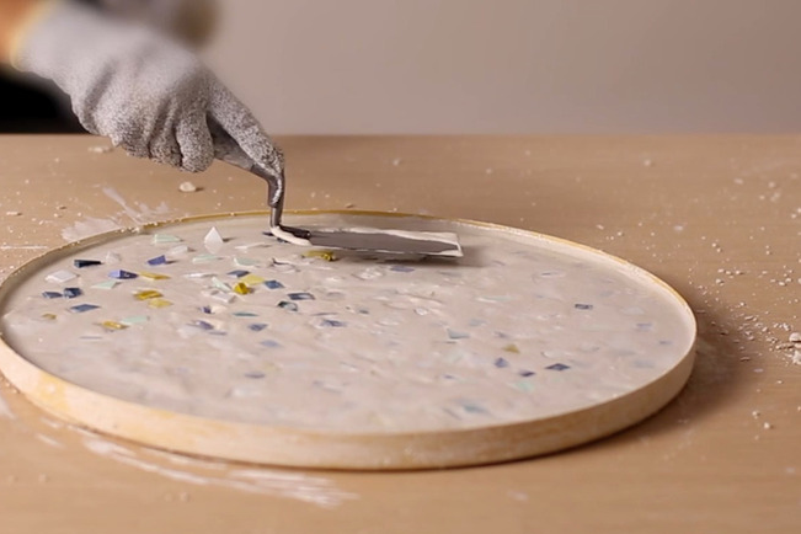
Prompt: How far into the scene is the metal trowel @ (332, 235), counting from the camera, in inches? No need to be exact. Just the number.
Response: 55

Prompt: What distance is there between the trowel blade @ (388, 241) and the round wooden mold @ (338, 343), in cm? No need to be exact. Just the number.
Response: 20

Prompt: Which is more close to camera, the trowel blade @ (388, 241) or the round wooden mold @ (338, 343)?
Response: round wooden mold

